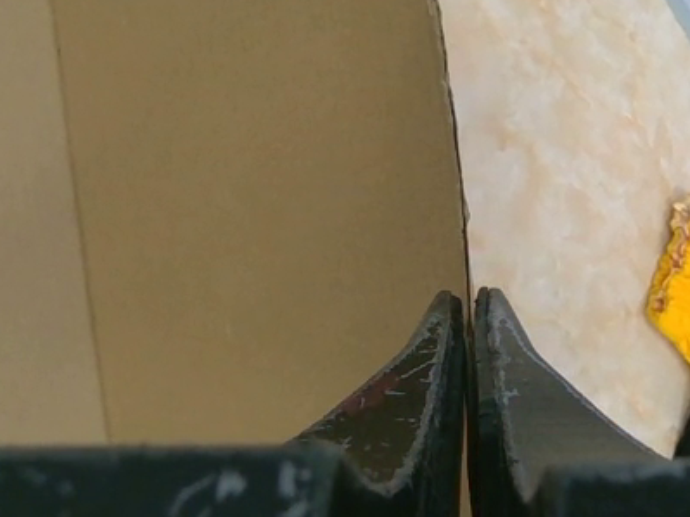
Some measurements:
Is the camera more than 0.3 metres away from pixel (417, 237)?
No

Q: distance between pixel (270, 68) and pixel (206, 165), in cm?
4.5 centimetres

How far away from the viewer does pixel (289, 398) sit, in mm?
229 millimetres

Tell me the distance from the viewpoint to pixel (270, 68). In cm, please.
22.1 centimetres

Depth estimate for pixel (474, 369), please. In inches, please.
4.5 inches

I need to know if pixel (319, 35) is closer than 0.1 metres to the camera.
No

